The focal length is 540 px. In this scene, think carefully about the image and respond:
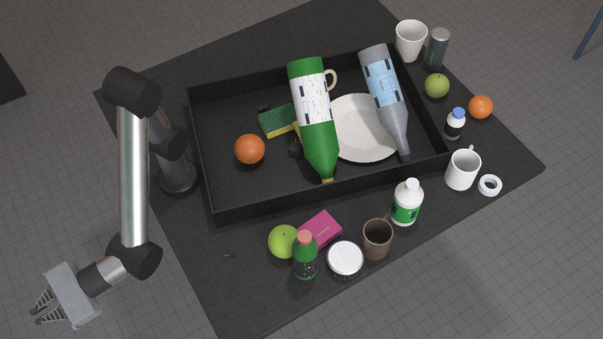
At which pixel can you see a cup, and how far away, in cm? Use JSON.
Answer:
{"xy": [410, 33], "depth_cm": 158.8}

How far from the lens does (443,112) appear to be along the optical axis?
1493mm

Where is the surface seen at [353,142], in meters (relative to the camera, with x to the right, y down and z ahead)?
(0.138, -0.072, 1.435)

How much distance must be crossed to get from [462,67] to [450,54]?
10.4 cm

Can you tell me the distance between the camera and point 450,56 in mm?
2756

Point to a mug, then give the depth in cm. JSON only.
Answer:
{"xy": [465, 164], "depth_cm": 137.4}

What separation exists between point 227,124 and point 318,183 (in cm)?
31.1

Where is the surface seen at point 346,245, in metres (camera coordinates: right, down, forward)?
(0.103, 0.174, 1.245)

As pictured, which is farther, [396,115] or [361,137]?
[361,137]

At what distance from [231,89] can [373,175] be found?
47.9 centimetres

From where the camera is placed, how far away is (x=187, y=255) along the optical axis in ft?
4.182

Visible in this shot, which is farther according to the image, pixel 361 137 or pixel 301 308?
pixel 361 137

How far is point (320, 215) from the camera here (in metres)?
1.296

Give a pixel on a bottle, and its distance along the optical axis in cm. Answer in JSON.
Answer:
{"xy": [454, 124], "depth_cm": 138.7}

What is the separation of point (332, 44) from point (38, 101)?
1691mm

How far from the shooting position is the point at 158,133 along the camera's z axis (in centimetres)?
115.0

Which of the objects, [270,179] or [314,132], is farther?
[270,179]

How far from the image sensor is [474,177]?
1.318 metres

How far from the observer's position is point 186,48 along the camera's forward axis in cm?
281.0

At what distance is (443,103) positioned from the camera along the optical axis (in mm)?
1511
